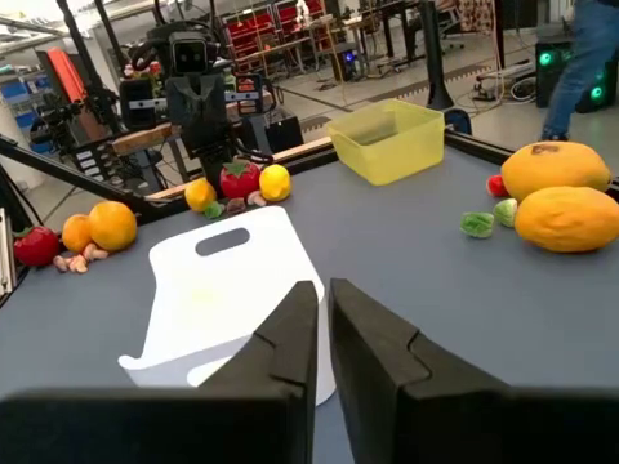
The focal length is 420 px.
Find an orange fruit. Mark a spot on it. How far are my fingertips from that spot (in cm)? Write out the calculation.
Where the fingertips would meet: at (315, 302), depth ≈ 10.9 cm
Orange fruit: at (112, 219), depth ≈ 62.2 cm
Ahead = object depth - fingertip depth = 62.2 - 10.9 = 51.3 cm
Right of the fingertips ≈ -25.2 cm
Down from the fingertips ≈ -3.5 cm
Total distance = √(ahead² + right² + down²) = √(51.3² + (-25.2)² + (-3.5)²) = 57.3 cm
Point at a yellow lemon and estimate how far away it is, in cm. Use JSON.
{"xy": [276, 182], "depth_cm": 60.9}
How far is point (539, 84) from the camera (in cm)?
283.6
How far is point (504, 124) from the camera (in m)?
2.686
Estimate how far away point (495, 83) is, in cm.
329.5
